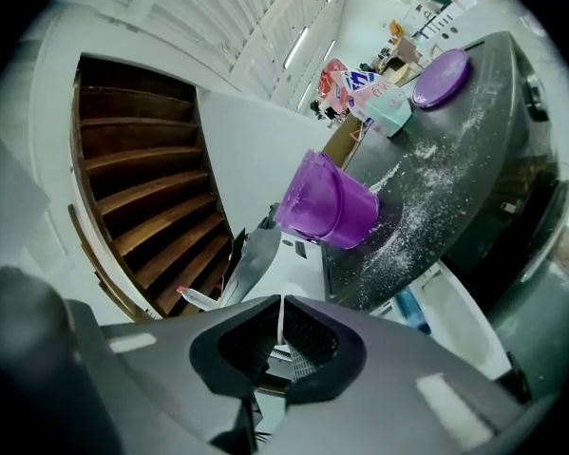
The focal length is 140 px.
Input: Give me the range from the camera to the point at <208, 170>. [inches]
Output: Approximately 57.3 in.
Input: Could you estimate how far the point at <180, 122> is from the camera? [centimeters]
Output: Approximately 106.8 cm.
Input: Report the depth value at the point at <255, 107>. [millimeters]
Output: Approximately 1181 mm.
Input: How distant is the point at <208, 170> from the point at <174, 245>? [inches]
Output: Approximately 35.3 in.
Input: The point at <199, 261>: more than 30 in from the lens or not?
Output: Yes.
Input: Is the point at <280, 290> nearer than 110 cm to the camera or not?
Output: Yes.
